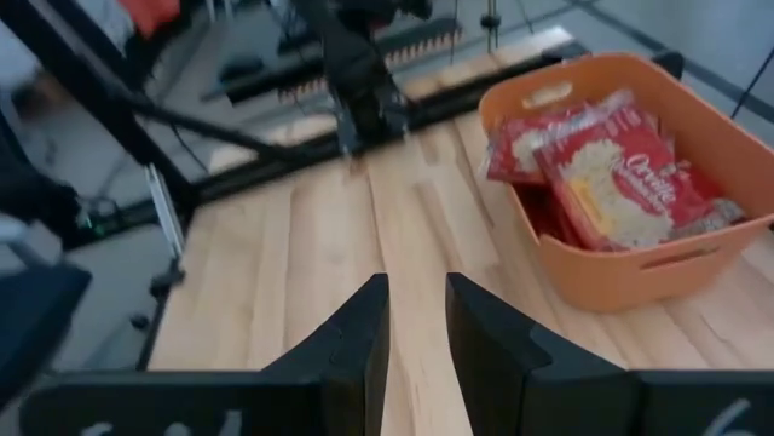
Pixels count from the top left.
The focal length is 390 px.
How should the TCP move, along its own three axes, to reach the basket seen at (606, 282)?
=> 17.1 cm right, then 10.4 cm down, then 18.6 cm forward.
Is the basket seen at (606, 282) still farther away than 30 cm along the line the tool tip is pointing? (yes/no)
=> No.
